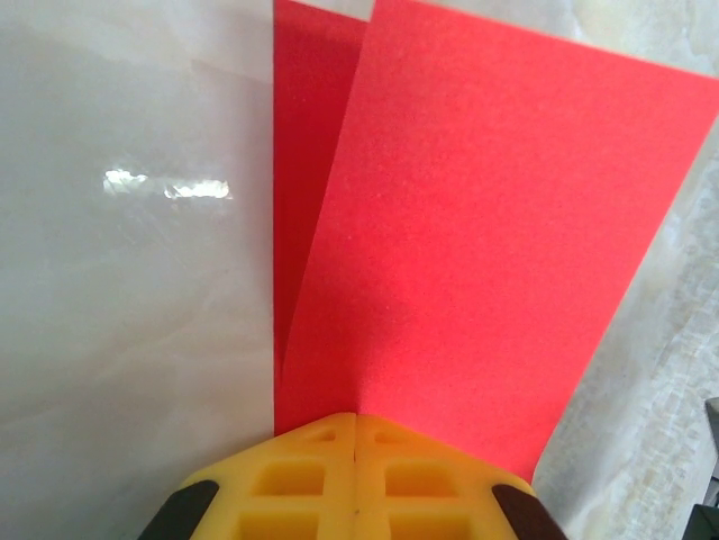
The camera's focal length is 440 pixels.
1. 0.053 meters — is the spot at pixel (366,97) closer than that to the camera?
No.
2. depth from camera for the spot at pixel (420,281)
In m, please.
0.089 meters.
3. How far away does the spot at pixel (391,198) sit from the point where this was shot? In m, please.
0.080 meters.
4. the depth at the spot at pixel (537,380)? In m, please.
0.121 meters.
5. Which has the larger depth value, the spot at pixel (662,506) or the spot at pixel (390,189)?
The spot at pixel (662,506).
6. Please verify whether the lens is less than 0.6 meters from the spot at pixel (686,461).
Yes.
